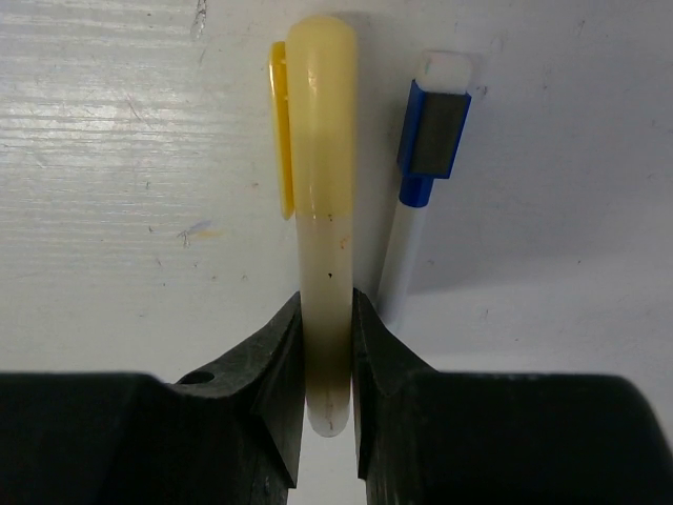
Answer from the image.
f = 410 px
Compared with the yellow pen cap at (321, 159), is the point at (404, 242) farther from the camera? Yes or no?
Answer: yes
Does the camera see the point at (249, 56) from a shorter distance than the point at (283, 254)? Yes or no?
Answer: yes
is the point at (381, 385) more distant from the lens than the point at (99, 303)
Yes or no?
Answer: no
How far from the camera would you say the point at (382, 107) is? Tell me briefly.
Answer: Somewhere near 10.9 cm.
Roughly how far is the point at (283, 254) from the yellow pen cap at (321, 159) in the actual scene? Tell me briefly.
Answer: About 4.9 cm, straight-line.
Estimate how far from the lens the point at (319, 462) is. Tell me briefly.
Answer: Around 22.7 cm.
